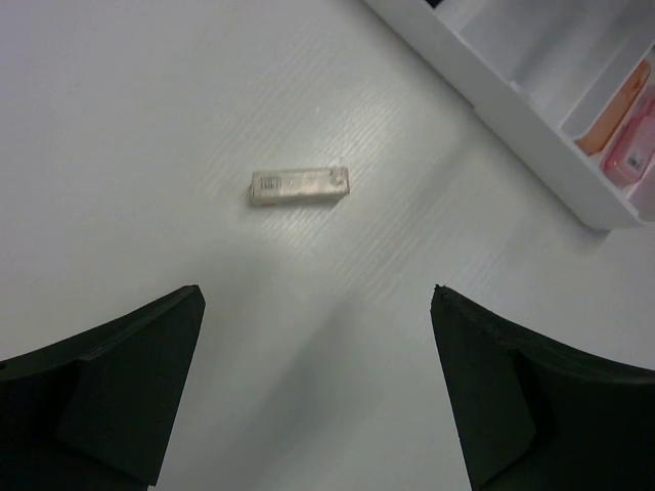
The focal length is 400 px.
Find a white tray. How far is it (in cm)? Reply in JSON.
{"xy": [532, 123], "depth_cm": 24.5}
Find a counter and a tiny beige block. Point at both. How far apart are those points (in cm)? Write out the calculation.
Counter: pixel (123, 123), depth: about 23.4 cm
Tiny beige block: pixel (300, 184), depth: about 22.3 cm
Difference across the image: about 11.2 cm
Depth difference = 23.4 - 22.3 = 1.1 cm
Straight-line distance = sqrt(difference across the image^2 + depth difference^2) = sqrt(11.2^2 + 1.1^2) = 11.3 cm
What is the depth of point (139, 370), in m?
0.103
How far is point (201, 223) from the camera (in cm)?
24.0
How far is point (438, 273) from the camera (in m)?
0.267
